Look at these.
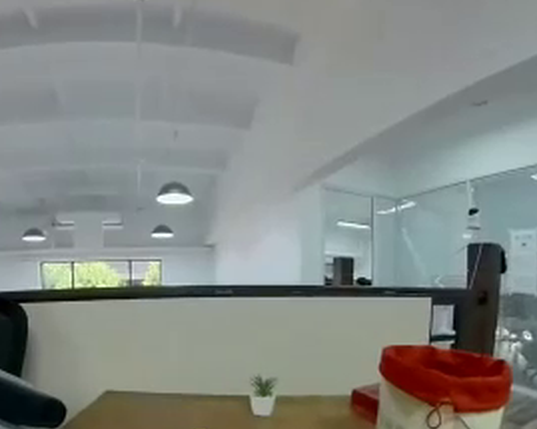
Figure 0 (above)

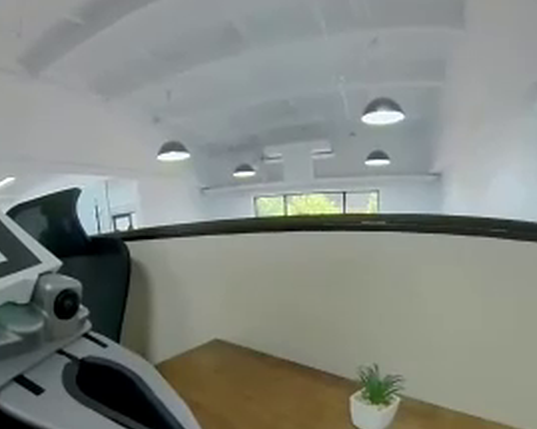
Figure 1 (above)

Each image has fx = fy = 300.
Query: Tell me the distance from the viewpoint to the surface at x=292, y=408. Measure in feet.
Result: 1.3 feet
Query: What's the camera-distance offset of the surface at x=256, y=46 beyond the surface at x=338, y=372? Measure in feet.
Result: 11.9 feet
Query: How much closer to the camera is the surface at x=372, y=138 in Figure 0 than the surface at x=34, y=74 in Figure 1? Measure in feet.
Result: 4.1 feet
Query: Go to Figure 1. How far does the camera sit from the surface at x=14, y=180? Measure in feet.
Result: 12.6 feet
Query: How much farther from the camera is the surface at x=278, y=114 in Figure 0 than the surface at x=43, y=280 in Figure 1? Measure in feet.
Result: 12.8 feet
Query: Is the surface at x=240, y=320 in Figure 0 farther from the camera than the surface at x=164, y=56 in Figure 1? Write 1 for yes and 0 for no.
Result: 0
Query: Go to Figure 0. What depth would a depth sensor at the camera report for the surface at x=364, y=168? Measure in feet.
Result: 14.7 feet
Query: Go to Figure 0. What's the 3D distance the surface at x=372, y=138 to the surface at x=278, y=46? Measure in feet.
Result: 6.0 feet
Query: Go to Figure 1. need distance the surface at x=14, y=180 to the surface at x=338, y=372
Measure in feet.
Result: 17.1 feet
